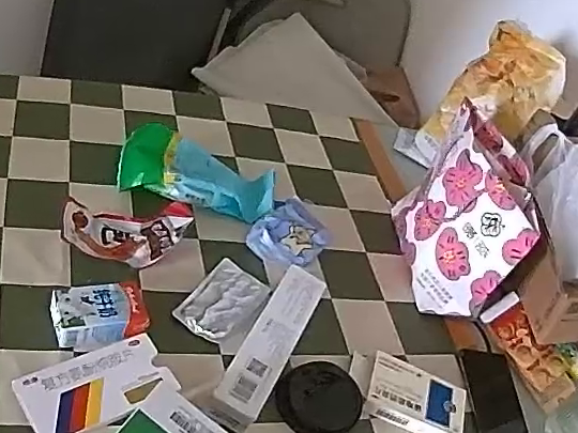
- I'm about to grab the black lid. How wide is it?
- 92 mm.
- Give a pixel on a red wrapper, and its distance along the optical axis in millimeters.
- 124,233, 718 mm
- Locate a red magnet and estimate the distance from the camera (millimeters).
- I'd need a view that shows the red magnet, and this one doesn't.
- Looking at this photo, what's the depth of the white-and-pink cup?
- I don't see any white-and-pink cup in this image.
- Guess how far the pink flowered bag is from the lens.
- 734 mm.
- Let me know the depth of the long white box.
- 665 mm.
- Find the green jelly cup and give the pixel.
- I don't see a green jelly cup.
